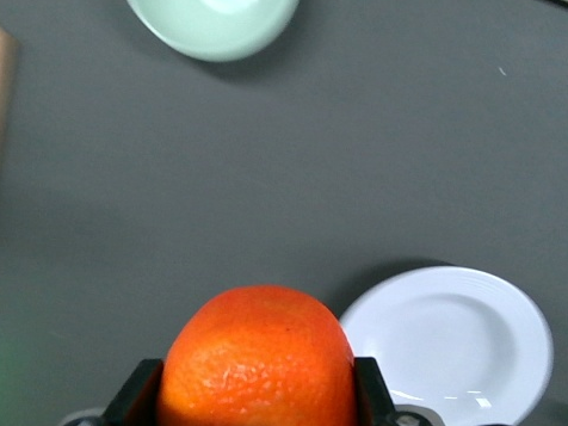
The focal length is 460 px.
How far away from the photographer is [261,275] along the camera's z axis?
46.9 cm

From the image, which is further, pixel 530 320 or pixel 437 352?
pixel 437 352

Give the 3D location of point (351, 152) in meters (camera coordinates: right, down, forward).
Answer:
(0.063, -0.057, 0.432)

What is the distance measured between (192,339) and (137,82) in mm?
339

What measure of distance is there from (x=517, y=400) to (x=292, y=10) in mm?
440

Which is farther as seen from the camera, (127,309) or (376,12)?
(127,309)

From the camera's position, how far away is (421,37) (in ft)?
1.32

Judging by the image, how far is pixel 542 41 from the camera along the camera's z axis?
0.40 meters

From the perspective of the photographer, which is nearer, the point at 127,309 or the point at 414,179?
the point at 414,179

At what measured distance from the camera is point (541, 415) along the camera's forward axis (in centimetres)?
50.4

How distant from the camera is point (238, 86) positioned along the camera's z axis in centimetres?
41.9

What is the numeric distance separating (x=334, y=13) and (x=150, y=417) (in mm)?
358

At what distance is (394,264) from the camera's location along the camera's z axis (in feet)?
1.51

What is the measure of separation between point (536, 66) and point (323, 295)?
0.29m

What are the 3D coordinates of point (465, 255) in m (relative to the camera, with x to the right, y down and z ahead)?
(0.181, 0.043, 0.456)

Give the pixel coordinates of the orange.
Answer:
(259,391)

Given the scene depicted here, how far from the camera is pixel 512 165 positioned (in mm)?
430

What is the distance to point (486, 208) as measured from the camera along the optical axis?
17.41 inches
